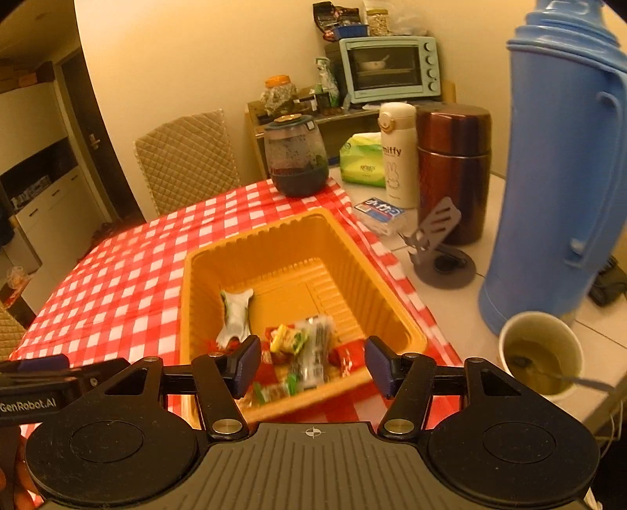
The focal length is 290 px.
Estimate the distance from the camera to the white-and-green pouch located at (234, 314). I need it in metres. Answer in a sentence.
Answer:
The camera is 0.338 meters from the white-and-green pouch located at (234, 314).
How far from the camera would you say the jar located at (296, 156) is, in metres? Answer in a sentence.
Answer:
It's 0.538 meters away.
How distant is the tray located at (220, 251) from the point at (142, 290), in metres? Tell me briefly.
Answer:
Approximately 0.196 meters.
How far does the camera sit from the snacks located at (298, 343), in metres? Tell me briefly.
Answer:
0.280 meters or so.
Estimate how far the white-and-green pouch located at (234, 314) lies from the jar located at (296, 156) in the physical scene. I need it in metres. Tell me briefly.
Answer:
Close to 0.343 meters.
